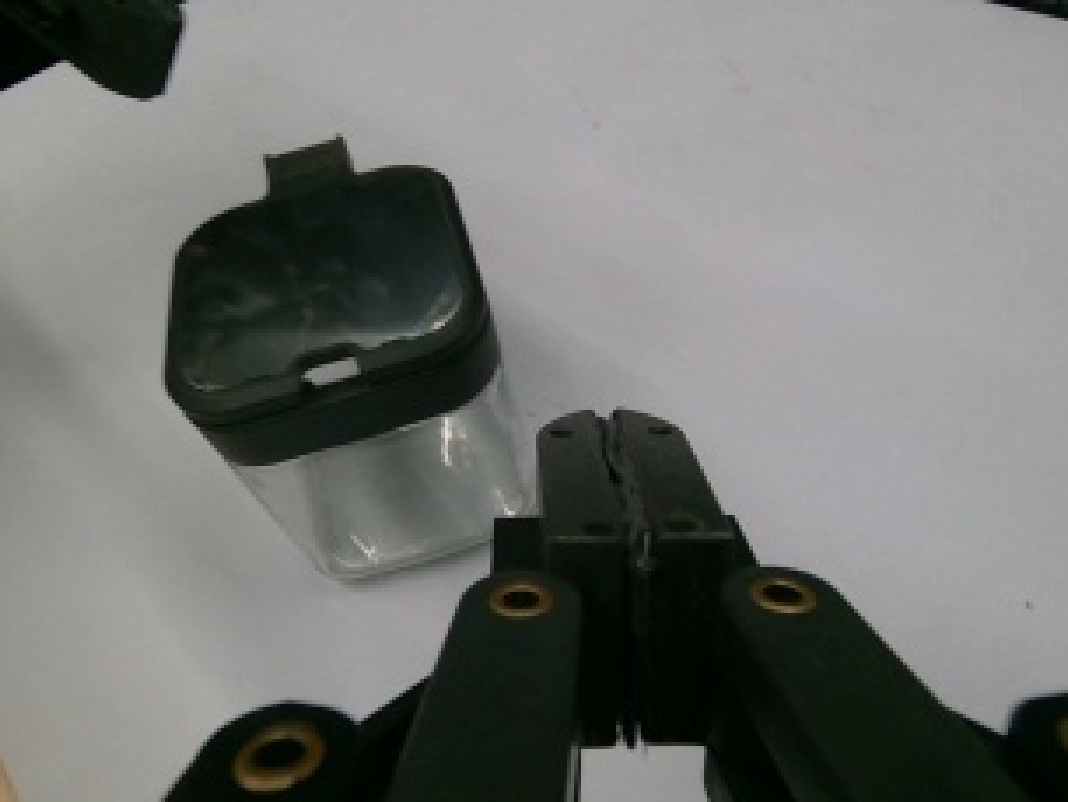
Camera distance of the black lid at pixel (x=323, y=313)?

6.7 in

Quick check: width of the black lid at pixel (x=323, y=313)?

2.8 in

